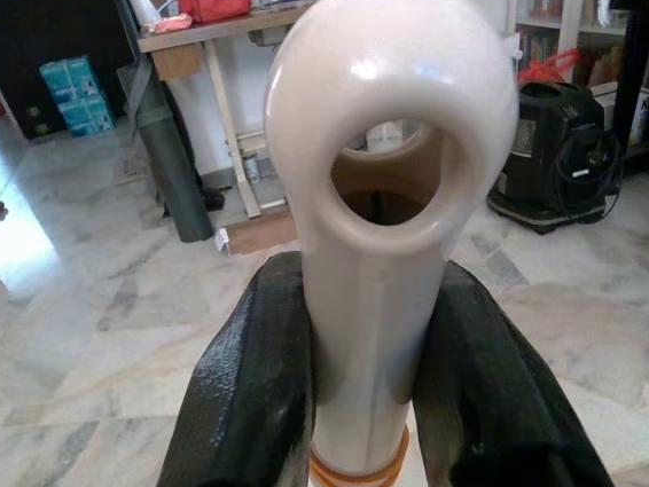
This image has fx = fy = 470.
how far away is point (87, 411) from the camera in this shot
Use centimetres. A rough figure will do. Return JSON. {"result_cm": 108}
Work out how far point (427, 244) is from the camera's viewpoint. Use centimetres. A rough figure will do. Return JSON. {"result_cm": 6}
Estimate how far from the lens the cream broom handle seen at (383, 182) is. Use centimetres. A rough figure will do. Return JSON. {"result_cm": 7}
